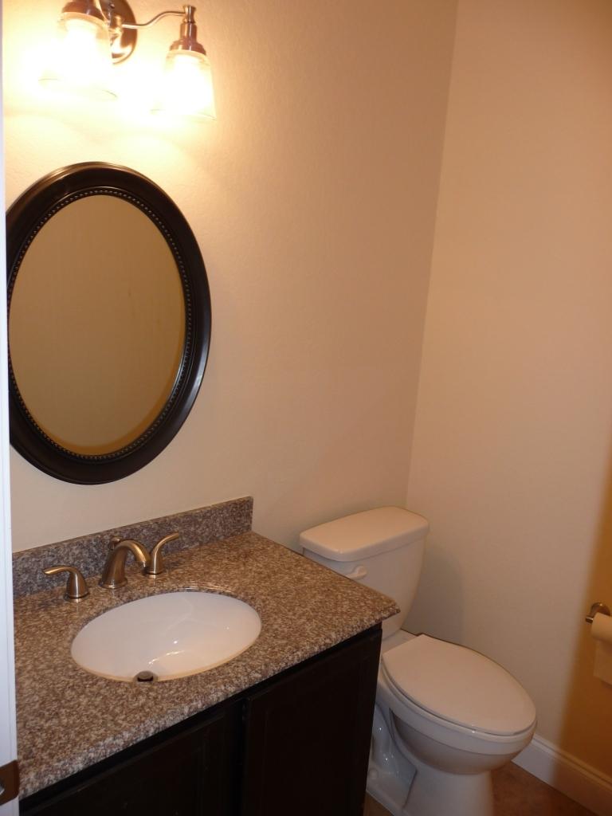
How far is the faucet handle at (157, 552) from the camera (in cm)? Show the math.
Edges: (170, 533), (149, 577)
Physical size ~ 12.2 cm
Size in the image = sqrt((170 - 149)**2 + (577 - 533)**2) = 49 px
Focal length ~ 660 px
Distance from the camera = focal length * physical size / size in the image = 660 * 12.2 / 49 = 164.3 cm
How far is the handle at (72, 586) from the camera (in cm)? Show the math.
Edges: (55, 566), (84, 598)
Physical size ~ 9.9 cm
Size in the image = sqrt((84 - 55)**2 + (598 - 566)**2) = 43 px
Distance from the camera = focal length * physical size / size in the image = 660 * 9.9 / 43 = 152.0 cm
